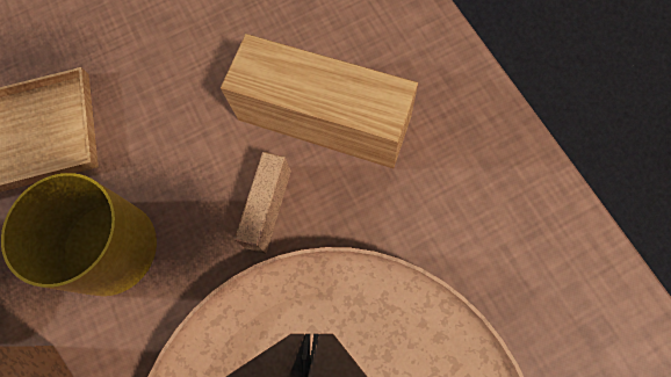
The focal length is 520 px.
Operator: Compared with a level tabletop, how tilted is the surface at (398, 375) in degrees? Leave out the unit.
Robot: 0
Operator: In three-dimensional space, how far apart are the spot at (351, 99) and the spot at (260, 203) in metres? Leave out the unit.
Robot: 0.074
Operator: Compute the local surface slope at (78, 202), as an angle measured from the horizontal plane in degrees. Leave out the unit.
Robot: 89
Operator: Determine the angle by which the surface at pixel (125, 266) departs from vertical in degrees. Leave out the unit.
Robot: 1
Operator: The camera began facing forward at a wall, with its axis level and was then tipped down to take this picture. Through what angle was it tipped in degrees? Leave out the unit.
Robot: 73
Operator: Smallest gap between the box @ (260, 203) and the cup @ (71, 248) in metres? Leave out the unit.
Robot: 0.052
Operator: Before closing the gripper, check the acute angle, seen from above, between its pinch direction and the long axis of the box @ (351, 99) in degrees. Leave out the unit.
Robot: 19
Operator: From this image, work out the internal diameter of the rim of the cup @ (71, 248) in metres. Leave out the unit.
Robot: 0.054
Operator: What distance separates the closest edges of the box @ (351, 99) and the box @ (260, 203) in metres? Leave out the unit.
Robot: 0.021
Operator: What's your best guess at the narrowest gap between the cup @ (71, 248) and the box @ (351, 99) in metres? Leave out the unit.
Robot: 0.079
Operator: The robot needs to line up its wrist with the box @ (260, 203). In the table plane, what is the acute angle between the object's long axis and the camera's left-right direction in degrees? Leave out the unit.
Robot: 75
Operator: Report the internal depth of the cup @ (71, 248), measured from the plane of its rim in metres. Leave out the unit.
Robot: 0.054
